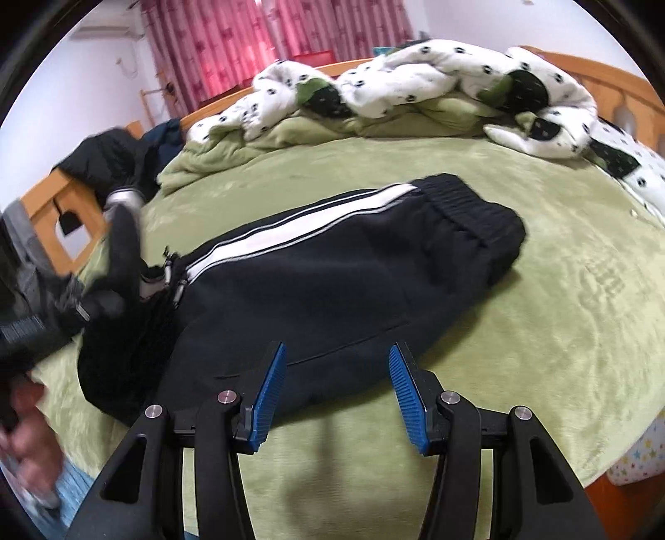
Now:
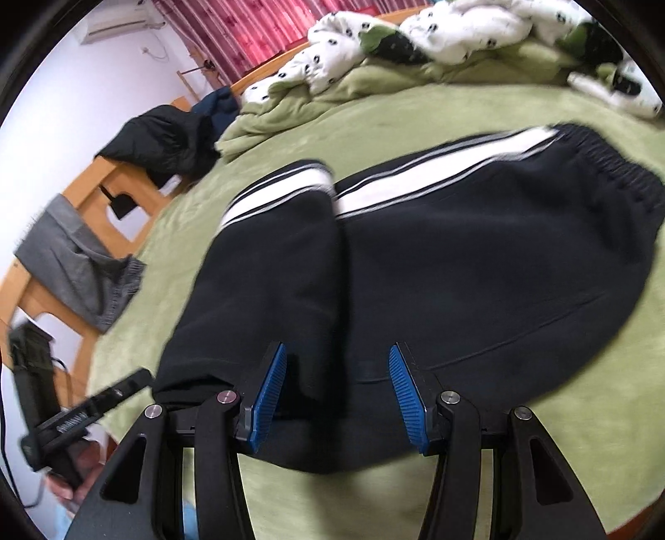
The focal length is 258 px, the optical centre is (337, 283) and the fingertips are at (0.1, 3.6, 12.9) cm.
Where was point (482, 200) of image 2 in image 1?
[335, 249]
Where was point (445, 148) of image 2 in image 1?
[322, 204]
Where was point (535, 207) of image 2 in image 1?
[377, 254]
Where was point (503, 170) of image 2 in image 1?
[360, 222]
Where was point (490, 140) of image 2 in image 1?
[360, 196]
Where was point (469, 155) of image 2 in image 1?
[336, 210]
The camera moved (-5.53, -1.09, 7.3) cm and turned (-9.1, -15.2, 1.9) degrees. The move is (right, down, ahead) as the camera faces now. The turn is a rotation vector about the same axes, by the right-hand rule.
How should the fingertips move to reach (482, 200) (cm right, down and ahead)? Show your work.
Match in image 1: (335, 249)
Lens distortion: too large to triangulate
Depth by eye ~ 18.0 cm
Right of the camera ~ 12.0 cm
Down from the camera ~ -6.9 cm
Offset = (right, down, depth) - fingertips = (12.0, -6.9, 18.0) - (0.1, 3.6, 12.9) = (11.9, -10.5, 5.1) cm
Is that point where the fingertips would close? no
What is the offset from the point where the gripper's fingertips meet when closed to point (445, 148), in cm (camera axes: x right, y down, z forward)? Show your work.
Match in image 1: (322, 204)
Lens distortion: too large to triangulate
Depth by eye ~ 22.5 cm
Right of the camera ~ 11.4 cm
Down from the camera ~ -14.1 cm
Offset = (right, down, depth) - fingertips = (11.4, -14.1, 22.5) - (0.1, 3.6, 12.9) = (11.3, -17.7, 9.6) cm
Is that point where the fingertips would close? no
